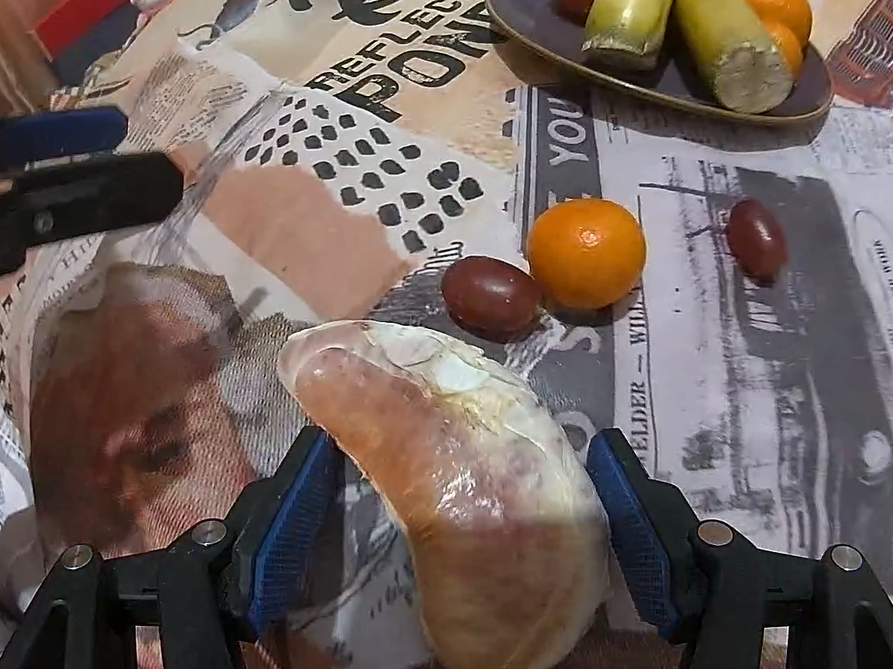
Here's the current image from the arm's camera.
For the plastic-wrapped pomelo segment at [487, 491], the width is 4.2 cm.
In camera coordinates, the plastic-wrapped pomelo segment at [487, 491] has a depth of 9.7 cm.
